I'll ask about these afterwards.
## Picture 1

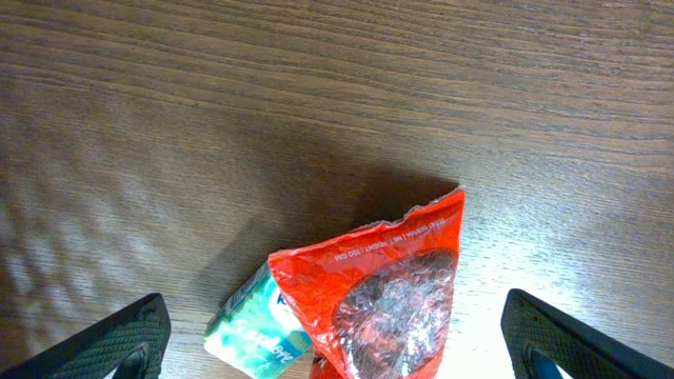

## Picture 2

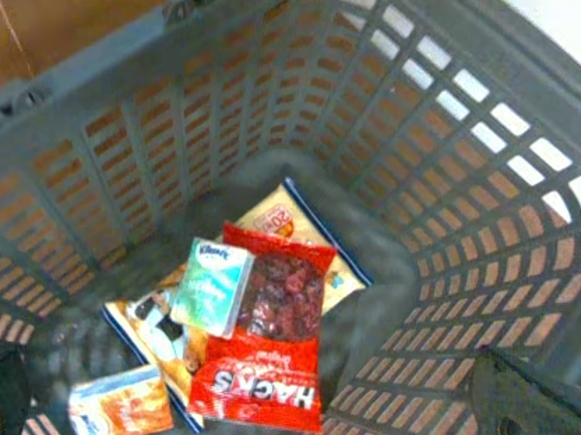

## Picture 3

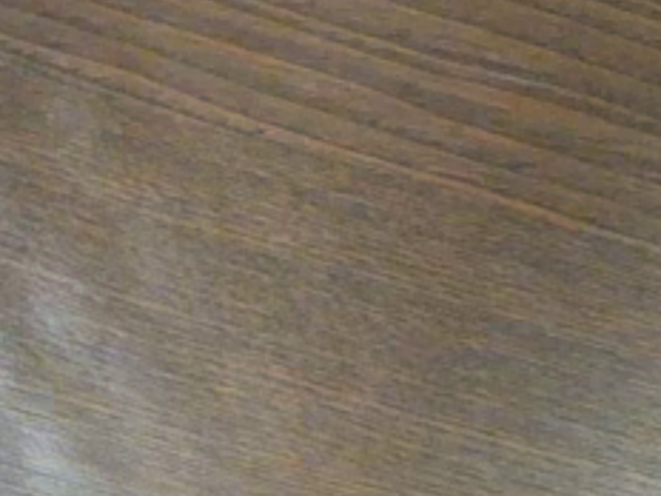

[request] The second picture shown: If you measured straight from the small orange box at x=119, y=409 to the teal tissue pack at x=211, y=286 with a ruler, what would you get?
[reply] Roughly 12.3 cm
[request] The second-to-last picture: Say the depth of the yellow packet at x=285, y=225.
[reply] Roughly 44.9 cm
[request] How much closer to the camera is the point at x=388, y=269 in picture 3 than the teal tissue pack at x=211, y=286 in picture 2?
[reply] 16.4 cm
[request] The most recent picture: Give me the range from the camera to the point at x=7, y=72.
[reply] Roughly 21.7 cm
